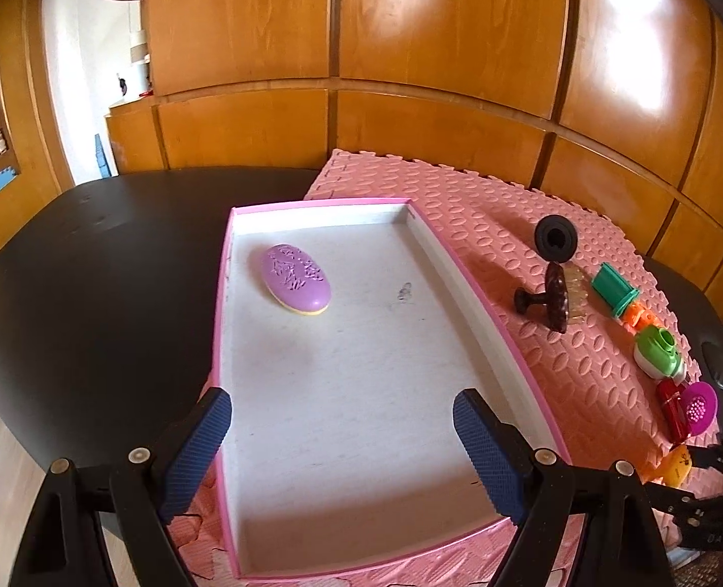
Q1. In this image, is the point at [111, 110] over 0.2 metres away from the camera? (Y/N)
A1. Y

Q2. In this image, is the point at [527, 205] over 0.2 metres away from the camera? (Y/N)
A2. Y

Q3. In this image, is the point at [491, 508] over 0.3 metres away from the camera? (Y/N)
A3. N

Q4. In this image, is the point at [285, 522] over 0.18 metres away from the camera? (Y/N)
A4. N

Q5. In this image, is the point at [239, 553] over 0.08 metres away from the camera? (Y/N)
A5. Y

